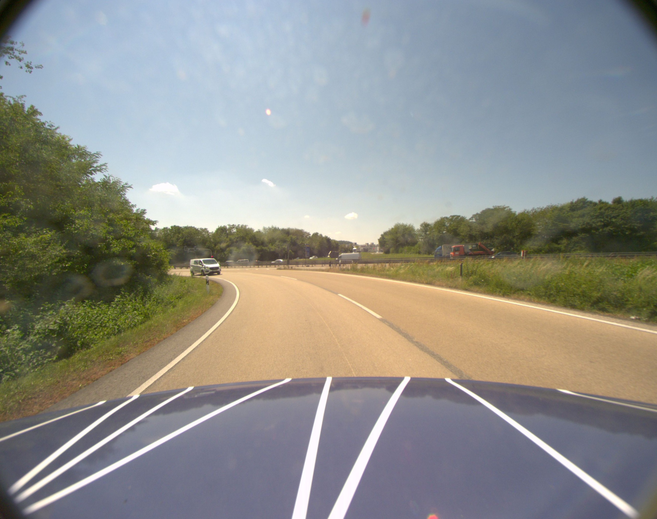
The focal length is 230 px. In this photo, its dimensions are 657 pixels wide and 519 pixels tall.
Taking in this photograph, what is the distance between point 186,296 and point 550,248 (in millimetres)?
75602

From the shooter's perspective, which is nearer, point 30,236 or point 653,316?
point 653,316

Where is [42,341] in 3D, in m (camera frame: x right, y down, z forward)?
(-5.97, 1.64, 4.79)

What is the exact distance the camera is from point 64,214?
7.55 m

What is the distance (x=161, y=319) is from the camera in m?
8.12

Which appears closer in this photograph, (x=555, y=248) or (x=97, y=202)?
(x=97, y=202)

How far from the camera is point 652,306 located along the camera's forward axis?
14.5 feet

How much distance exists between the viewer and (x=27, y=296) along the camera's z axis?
20.4 ft

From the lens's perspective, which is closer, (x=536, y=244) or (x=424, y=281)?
(x=424, y=281)

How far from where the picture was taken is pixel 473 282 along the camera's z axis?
9142mm

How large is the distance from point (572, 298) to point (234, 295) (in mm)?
12650

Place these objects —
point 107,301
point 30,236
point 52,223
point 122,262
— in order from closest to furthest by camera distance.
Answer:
point 30,236
point 52,223
point 107,301
point 122,262

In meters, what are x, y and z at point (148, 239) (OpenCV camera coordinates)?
(-9.69, -1.21, 12.36)

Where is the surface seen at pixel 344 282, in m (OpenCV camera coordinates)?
(0.88, 1.27, 14.32)

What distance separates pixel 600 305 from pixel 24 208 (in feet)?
51.5

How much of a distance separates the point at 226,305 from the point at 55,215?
6.12 metres

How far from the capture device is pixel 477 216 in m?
74.1

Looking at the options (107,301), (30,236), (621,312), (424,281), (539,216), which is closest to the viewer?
(621,312)

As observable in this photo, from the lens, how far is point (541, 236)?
61869 mm

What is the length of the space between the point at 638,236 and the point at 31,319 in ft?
275

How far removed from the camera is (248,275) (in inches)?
944

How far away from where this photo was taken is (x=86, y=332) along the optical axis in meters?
6.01

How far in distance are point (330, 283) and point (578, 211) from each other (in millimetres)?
72301
